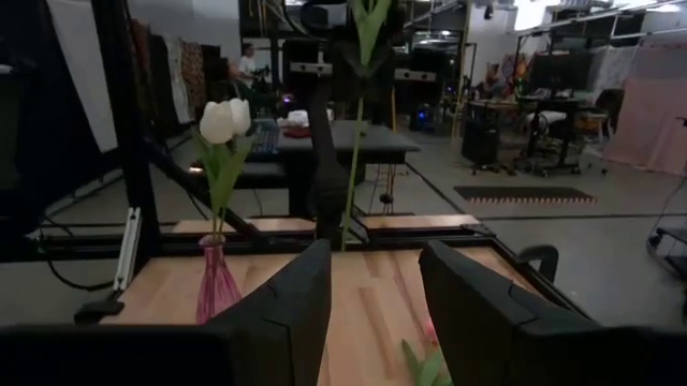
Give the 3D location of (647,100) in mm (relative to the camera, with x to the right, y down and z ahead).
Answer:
(3767, -1177, 4307)

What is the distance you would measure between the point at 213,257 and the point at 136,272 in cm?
27.7

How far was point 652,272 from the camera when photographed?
7.223 ft

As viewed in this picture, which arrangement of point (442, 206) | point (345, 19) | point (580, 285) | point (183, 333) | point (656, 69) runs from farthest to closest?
1. point (656, 69)
2. point (442, 206)
3. point (580, 285)
4. point (345, 19)
5. point (183, 333)

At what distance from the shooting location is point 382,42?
382 mm

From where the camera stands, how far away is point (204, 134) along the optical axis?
0.365m

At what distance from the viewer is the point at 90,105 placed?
117.82 inches

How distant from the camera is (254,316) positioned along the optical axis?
0.060 m

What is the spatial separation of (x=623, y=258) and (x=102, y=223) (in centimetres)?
384.7

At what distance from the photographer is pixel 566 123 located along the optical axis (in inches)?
173.59

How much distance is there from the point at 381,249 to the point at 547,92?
15.184 ft

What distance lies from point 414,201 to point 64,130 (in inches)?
121.11

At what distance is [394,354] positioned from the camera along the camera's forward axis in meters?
0.468

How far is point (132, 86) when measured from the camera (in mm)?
575

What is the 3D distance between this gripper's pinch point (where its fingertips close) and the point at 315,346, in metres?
0.039

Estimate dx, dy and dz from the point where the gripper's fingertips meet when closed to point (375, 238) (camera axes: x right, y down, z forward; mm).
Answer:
(52, 78, 650)

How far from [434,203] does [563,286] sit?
137.1cm

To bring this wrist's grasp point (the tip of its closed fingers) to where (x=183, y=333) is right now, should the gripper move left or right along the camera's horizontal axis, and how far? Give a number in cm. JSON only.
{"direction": "left", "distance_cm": 2.7}

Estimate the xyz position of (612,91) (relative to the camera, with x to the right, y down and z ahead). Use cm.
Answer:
(340.0, -131.4, 440.4)

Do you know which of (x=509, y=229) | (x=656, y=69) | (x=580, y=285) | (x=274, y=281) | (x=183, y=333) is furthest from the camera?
(x=656, y=69)

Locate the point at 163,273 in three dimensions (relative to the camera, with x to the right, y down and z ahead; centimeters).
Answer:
(-33.2, 14.5, 62.8)

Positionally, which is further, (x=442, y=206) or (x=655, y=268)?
(x=442, y=206)

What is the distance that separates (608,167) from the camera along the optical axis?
15.102 feet

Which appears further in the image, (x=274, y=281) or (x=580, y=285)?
(x=580, y=285)

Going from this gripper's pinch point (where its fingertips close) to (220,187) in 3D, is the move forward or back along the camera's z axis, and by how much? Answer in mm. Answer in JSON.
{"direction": "forward", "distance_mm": 300}

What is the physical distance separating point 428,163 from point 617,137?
101.15 inches

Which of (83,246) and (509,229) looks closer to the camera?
(83,246)
